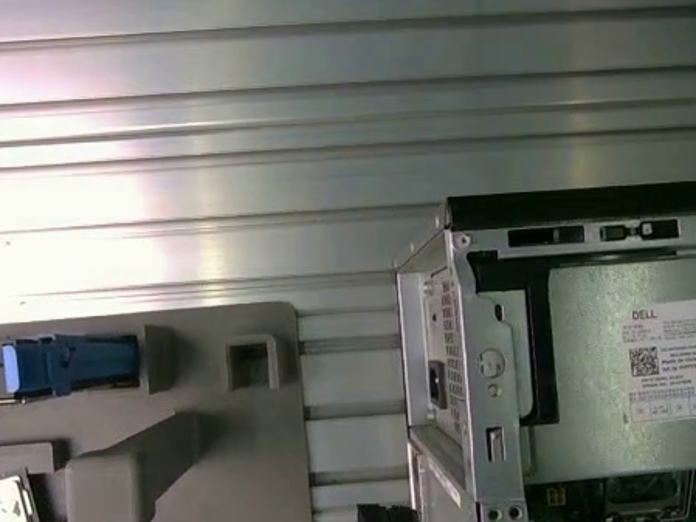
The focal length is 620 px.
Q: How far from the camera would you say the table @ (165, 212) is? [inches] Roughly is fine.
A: 15 inches.
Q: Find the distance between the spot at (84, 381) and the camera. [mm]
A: 262 millimetres.
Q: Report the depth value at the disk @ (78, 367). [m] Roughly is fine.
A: 0.25 metres.
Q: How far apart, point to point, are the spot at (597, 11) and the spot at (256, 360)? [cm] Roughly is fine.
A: 31 centimetres.
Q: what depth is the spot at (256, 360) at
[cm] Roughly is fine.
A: 35 centimetres.
